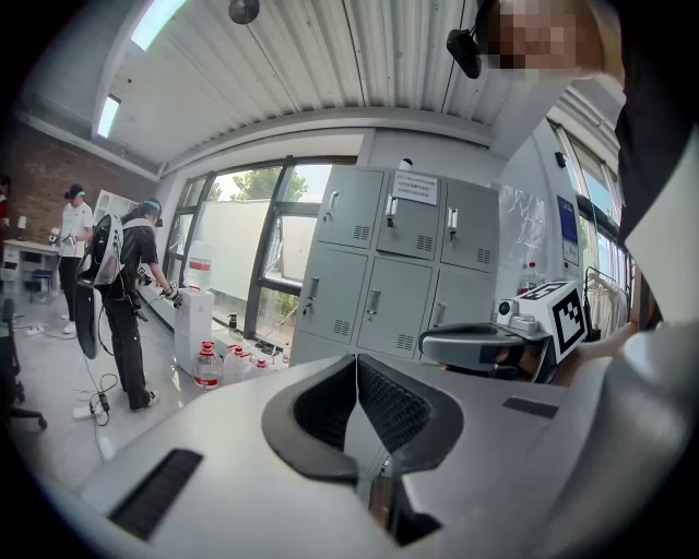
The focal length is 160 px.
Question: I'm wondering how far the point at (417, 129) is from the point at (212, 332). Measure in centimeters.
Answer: About 298.4 cm

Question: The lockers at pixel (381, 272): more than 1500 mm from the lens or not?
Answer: No

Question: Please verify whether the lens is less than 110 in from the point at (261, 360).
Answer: Yes

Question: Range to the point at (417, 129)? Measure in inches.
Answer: About 45.4 in

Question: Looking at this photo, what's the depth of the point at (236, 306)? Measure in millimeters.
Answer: About 1799 mm

